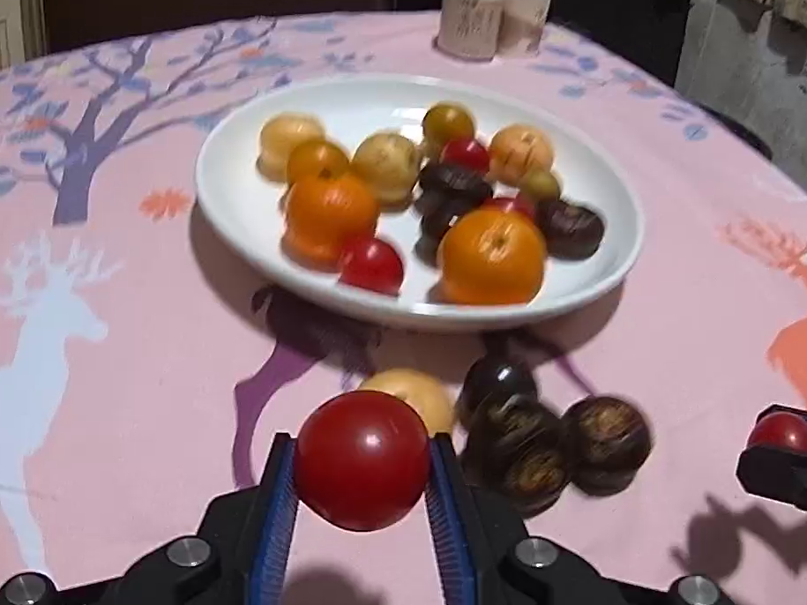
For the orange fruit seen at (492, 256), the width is 4.7cm.
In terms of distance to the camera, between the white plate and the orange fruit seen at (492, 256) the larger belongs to the white plate.
